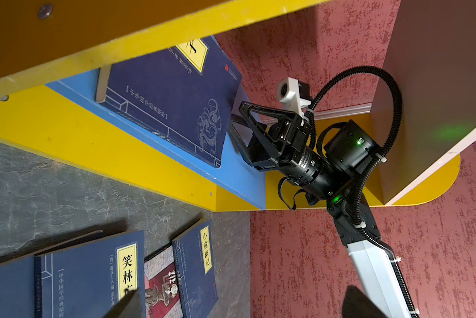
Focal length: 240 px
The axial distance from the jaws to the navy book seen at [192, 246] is 310 millimeters.
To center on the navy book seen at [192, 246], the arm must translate left.
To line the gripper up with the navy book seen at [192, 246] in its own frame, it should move 99 millimeters to the left and 274 millimeters down.
